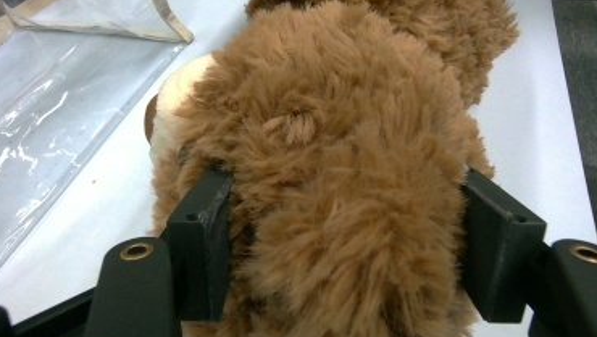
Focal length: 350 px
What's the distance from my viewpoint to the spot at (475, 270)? The spot at (475, 270) sits about 7.9 cm away.
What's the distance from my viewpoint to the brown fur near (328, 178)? The brown fur near (328, 178) sits about 7.7 cm away.
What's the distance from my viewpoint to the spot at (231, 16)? The spot at (231, 16) sits about 33.4 cm away.
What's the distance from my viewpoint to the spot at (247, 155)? The spot at (247, 155) sits about 8.3 cm away.
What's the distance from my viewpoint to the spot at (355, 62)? The spot at (355, 62) sits about 8.6 cm away.
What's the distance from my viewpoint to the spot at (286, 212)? The spot at (286, 212) sits about 7.6 cm away.
